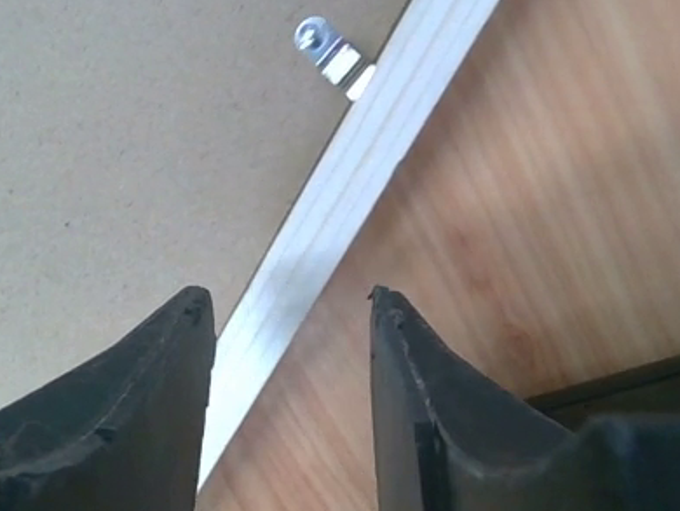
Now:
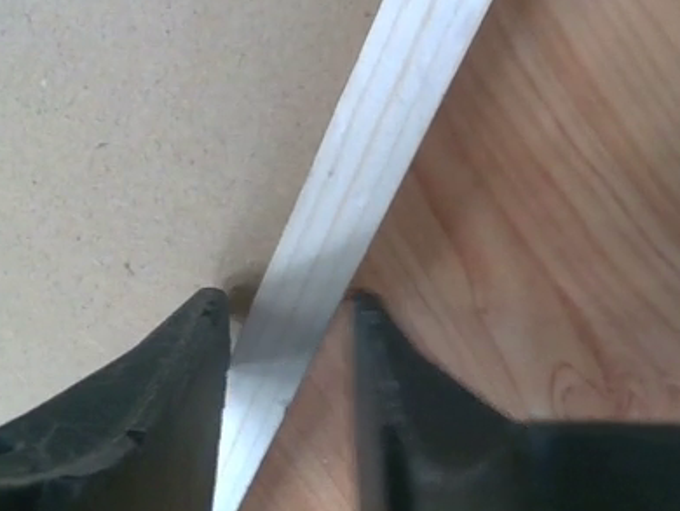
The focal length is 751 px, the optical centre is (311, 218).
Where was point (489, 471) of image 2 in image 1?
on the gripper
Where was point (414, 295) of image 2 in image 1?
out of view
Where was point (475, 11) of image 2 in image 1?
[253, 384]
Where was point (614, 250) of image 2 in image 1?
out of view
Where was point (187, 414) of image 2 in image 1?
on the gripper
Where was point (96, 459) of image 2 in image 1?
on the gripper
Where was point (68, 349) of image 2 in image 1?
out of view
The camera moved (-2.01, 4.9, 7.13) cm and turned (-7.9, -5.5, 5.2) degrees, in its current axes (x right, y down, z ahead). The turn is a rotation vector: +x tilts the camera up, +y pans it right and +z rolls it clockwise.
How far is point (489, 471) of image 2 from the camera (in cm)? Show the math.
Match in image 1: it moves with the camera, so can't triangulate
Estimated depth ≈ 4.0 cm
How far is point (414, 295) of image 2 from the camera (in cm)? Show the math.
Match in image 1: out of view, so can't triangulate
Estimated depth ≈ 15.4 cm
